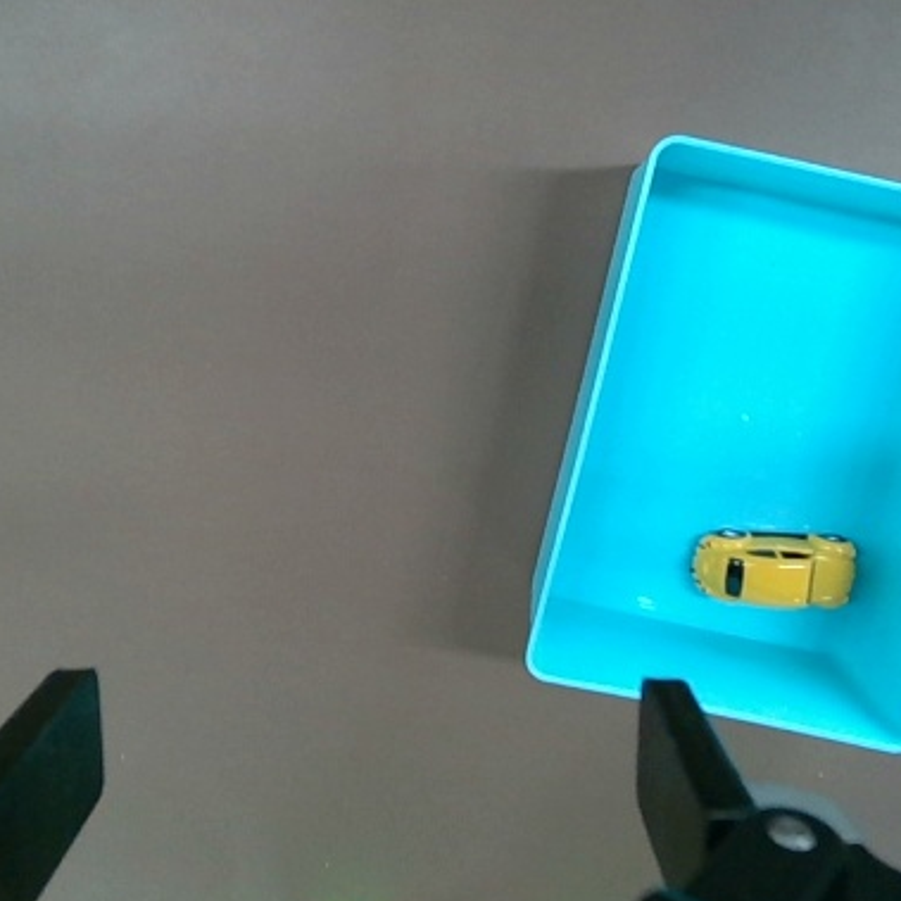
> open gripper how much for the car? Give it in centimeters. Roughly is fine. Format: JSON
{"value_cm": 5}
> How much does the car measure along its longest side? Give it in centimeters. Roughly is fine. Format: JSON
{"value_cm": 10}
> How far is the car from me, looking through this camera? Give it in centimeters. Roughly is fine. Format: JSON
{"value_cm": 59}
